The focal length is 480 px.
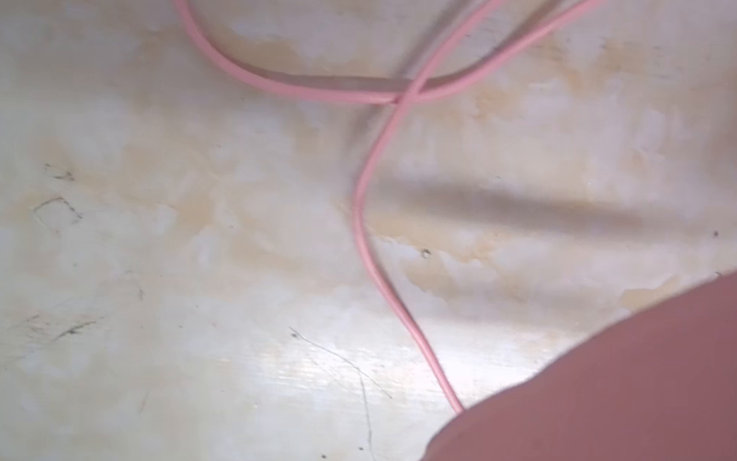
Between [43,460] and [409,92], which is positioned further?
[43,460]

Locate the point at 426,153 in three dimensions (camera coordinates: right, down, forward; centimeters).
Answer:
(2.5, -2.9, 19.9)

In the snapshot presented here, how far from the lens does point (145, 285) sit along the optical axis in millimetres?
205

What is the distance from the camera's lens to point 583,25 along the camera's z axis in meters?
0.191

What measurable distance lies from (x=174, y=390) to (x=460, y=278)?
0.436 feet

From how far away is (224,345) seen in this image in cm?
21.1

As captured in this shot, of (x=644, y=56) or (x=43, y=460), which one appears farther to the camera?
(x=43, y=460)

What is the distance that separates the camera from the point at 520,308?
21.3 centimetres

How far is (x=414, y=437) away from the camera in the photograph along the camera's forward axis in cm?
22.4

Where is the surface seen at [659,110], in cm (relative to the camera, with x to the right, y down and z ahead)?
(12.7, -4.9, 19.8)

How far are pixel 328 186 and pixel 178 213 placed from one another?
0.060m

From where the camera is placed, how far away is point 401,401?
22.0 cm

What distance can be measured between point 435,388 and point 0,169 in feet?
0.625

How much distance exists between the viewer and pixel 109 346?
0.209 metres

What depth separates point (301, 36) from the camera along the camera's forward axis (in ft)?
0.620

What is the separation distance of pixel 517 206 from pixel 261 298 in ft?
0.380

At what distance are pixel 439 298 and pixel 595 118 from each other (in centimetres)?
9.8

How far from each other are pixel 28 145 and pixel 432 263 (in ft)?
0.519

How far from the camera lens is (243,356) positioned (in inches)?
8.36

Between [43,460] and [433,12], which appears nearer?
[433,12]

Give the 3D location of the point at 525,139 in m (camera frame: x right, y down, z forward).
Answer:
(0.067, -0.036, 0.199)
